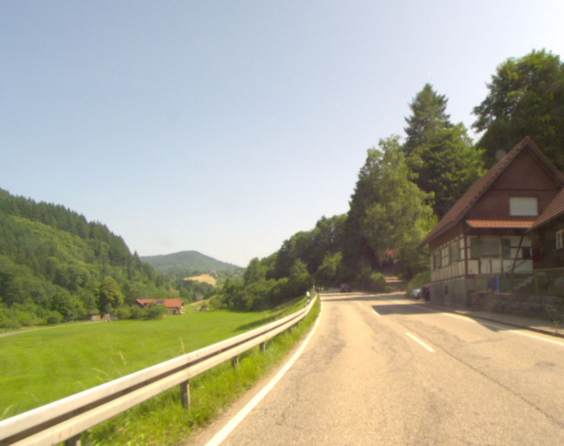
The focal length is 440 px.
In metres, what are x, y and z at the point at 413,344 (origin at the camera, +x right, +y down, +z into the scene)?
(3.57, 3.22, 11.12)

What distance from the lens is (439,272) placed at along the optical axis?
26.7 m

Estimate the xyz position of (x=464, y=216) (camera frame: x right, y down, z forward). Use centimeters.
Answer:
(929, -40, 2111)

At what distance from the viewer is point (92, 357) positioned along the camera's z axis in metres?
74.7

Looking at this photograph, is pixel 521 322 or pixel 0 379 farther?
pixel 0 379

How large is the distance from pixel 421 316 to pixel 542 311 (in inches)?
270

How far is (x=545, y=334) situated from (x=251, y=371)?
26.7 feet

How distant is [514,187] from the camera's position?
21589mm

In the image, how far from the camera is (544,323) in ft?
42.0

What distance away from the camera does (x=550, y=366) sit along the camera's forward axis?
716cm

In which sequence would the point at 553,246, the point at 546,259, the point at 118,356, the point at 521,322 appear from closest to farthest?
the point at 521,322, the point at 553,246, the point at 546,259, the point at 118,356

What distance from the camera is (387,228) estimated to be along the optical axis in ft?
204

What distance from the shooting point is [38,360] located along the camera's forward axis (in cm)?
7548

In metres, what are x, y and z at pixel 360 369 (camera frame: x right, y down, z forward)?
(1.61, 2.90, 8.44)

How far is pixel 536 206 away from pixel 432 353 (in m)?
16.1

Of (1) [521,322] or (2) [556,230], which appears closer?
(1) [521,322]

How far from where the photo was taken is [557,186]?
21039mm

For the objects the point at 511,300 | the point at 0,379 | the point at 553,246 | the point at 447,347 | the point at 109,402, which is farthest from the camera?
the point at 0,379

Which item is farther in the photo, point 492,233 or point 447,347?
point 492,233

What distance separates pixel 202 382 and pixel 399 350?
6.07 meters

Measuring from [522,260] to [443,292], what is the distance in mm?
5691

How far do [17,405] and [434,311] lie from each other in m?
38.3

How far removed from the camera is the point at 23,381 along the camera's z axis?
57.0m
